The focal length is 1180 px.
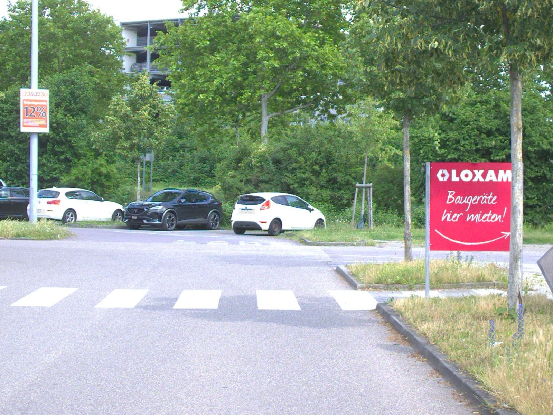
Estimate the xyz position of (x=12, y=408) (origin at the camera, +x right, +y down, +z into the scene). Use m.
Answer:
(-1.76, 1.33, 7.88)

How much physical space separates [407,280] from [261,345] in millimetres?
5962

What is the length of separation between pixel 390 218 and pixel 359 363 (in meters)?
32.1

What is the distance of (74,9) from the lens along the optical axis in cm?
6620

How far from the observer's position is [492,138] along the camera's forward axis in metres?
43.5

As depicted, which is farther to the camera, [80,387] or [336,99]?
[336,99]

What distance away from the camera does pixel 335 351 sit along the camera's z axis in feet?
35.5

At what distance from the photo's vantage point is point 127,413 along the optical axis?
781 centimetres

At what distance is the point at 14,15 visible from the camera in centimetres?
6516

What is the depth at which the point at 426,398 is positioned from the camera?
846cm

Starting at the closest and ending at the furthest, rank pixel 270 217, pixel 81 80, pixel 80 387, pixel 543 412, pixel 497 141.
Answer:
pixel 543 412 → pixel 80 387 → pixel 270 217 → pixel 497 141 → pixel 81 80

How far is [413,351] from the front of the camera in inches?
426

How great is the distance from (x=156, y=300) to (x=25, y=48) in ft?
173

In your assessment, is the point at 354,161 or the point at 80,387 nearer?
the point at 80,387

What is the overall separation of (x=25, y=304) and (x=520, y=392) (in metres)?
8.11

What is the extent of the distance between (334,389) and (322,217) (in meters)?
32.1

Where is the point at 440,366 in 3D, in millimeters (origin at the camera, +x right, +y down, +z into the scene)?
(1375, 1321, 9961)

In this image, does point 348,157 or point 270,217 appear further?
point 348,157

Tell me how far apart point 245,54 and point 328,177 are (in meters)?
11.6

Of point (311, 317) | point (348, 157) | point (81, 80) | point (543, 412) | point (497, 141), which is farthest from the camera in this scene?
point (81, 80)

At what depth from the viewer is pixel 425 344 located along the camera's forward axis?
10804 millimetres

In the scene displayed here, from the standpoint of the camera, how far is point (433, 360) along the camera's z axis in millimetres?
10294

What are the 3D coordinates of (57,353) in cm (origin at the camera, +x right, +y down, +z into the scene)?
(-192, 127, 1035)
